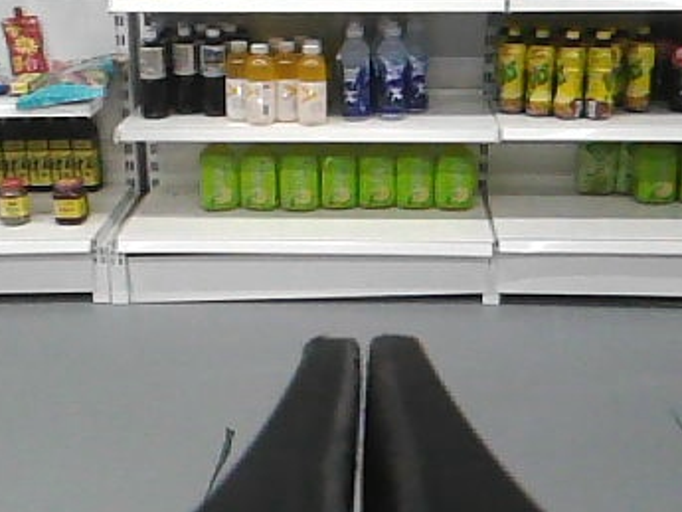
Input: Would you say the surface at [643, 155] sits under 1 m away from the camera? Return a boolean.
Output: False
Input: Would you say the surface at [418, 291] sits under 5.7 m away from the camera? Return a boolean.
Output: True
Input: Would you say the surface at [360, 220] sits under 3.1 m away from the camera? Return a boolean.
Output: True
